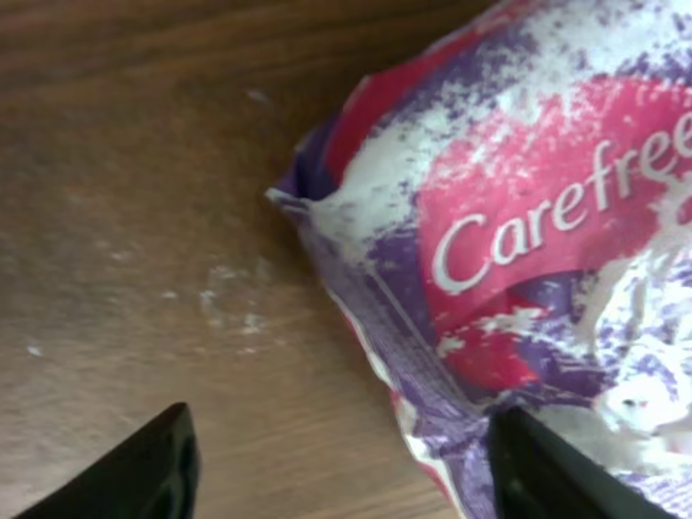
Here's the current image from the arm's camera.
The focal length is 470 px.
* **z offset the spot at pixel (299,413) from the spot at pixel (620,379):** 31 millimeters
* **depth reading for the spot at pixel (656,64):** 88 millimeters
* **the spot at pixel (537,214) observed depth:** 94 millimeters
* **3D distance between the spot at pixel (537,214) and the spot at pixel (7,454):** 146 millimeters
